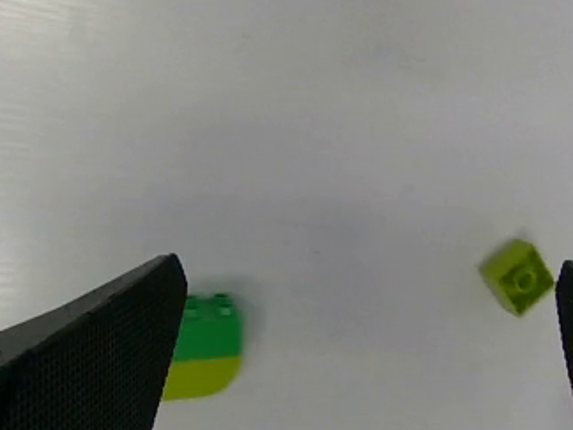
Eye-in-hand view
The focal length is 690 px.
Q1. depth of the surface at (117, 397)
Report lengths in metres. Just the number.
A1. 0.12

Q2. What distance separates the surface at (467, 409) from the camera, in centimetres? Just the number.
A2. 42

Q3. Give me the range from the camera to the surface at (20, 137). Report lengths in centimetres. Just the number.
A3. 33

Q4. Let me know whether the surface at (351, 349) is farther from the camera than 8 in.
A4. yes

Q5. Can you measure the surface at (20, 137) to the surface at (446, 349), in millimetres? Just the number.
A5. 256

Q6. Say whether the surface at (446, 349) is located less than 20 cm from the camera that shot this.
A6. no

